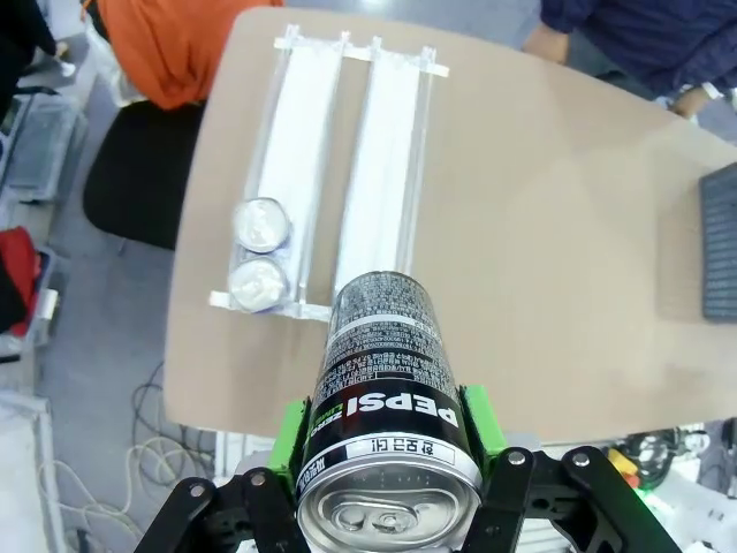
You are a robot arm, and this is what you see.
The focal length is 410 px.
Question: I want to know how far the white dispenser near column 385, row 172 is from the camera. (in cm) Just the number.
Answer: 51.5

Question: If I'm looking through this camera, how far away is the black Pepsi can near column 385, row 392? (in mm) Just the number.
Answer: 116

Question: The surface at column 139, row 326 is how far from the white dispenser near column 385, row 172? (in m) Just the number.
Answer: 1.198

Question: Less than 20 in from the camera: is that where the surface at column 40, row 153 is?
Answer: No

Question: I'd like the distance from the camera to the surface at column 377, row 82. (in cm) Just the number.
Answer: 51.9

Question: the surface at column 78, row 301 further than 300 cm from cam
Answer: No

